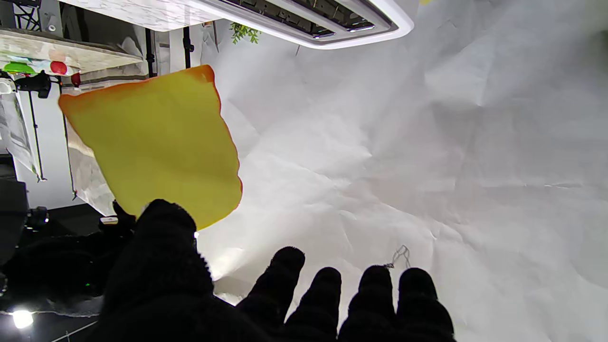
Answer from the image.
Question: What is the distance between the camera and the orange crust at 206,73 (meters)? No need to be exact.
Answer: About 0.26 m.

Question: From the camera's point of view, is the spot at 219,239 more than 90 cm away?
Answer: Yep.

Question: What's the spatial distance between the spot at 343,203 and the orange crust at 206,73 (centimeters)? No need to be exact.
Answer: About 69 cm.

